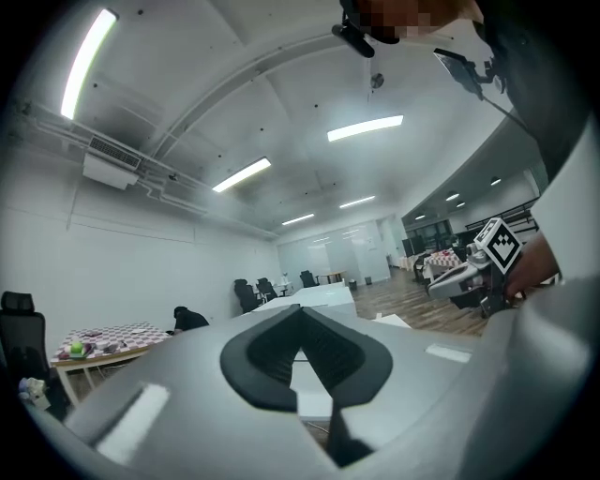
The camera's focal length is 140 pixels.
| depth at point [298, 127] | 2.50 metres. |
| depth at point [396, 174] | 4.64 metres. |
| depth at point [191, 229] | 3.08 metres. |
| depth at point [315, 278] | 6.02 metres. |
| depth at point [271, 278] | 5.94 metres. |
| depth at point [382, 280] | 5.08 metres. |
